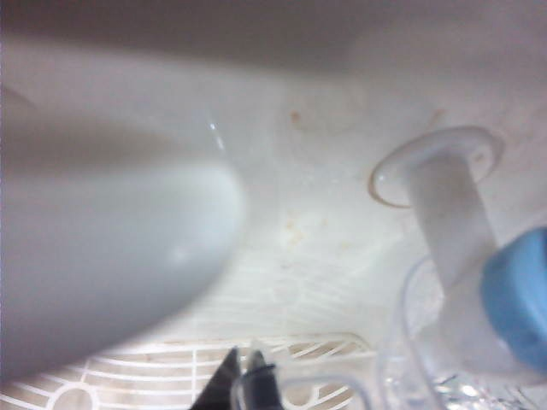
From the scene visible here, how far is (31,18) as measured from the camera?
0.06 meters

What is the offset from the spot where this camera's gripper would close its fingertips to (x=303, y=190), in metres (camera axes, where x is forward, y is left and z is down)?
(0.010, -0.015, -0.042)

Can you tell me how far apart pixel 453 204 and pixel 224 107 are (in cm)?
5.6

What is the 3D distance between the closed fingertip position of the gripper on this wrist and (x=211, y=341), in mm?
126

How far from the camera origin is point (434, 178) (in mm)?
94

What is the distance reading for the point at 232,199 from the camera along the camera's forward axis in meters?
0.11

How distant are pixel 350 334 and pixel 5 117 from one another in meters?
0.22

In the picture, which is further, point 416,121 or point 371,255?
point 371,255

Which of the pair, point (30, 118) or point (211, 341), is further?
point (211, 341)

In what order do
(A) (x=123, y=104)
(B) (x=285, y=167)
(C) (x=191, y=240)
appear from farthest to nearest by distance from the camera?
(C) (x=191, y=240)
(B) (x=285, y=167)
(A) (x=123, y=104)

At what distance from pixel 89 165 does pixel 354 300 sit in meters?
0.14

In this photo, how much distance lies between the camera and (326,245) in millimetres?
136

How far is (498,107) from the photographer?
0.08 meters

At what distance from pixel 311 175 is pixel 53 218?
68 millimetres

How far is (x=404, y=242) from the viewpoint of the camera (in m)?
0.14

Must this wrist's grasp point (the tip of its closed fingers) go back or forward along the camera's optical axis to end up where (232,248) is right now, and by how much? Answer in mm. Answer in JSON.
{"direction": "forward", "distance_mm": 37}

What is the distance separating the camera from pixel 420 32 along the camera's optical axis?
0.07 metres

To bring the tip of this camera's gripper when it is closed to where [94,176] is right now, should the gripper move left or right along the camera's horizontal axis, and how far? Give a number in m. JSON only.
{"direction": "left", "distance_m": 0.034}

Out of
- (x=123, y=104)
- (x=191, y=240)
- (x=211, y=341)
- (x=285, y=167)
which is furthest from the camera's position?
(x=211, y=341)

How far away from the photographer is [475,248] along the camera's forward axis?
8.3 centimetres

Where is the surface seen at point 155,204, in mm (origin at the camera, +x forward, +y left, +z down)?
(104, 34, 0)

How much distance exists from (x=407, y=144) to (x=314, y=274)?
0.08m

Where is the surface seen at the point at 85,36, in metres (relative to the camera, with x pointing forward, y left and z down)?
(0.063, 0.032, -0.028)

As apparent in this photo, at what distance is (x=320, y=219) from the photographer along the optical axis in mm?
119

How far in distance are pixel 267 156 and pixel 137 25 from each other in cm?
3.9

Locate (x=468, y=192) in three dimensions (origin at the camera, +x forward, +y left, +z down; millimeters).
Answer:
(91, -44, -3)

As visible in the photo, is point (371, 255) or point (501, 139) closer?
point (501, 139)
